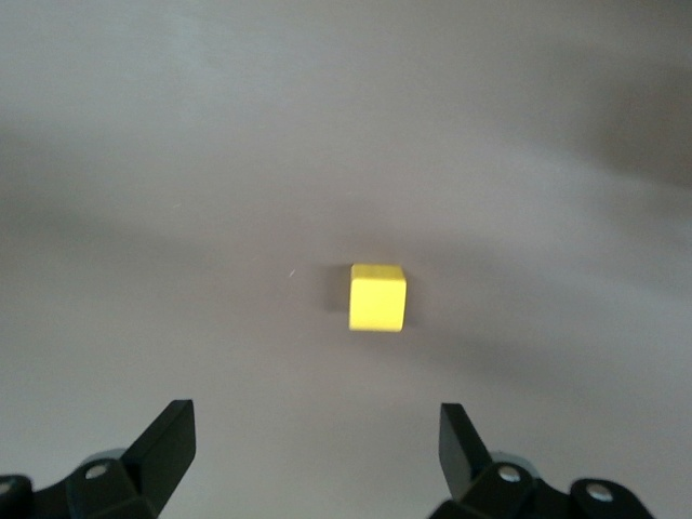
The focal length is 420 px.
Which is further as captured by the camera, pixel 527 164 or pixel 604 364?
pixel 604 364

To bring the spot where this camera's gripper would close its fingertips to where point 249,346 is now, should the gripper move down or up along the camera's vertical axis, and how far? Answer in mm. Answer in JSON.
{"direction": "down", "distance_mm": 32}

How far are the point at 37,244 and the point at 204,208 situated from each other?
18.2 centimetres

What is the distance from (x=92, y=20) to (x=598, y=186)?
19.40 inches

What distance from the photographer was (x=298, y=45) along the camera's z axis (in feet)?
1.225

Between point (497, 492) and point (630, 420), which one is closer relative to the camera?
point (497, 492)

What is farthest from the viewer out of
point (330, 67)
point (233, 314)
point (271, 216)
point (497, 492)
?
point (233, 314)

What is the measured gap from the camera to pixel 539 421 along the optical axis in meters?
0.469

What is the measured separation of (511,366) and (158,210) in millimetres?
403

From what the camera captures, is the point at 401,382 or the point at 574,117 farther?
the point at 401,382

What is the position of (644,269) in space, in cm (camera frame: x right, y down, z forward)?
(30.1, 0.9, 42.1)

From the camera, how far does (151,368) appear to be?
0.460 meters

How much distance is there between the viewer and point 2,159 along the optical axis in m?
0.404

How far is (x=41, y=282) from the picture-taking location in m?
0.436

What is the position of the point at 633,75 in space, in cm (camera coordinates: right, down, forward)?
(25.7, -16.8, 37.5)

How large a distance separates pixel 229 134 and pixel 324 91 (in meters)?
0.098

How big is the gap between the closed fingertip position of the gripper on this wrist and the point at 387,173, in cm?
28.2

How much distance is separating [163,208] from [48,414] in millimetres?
290

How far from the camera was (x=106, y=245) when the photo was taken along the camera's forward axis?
1.393 feet

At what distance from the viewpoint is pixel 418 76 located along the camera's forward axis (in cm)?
37.8

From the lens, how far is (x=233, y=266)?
1.405 feet

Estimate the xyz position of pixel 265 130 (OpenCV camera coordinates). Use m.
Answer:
(-0.078, -0.123, 0.393)

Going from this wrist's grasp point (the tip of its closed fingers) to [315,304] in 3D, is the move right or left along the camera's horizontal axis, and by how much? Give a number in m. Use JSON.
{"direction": "left", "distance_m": 0.024}

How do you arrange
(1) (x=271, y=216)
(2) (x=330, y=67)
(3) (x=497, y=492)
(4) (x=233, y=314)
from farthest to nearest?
(4) (x=233, y=314)
(1) (x=271, y=216)
(2) (x=330, y=67)
(3) (x=497, y=492)

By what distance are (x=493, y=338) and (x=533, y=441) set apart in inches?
5.53

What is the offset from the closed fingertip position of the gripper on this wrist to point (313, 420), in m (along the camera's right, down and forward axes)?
(-0.030, 0.121, 0.310)

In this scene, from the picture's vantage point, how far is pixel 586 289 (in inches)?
16.85
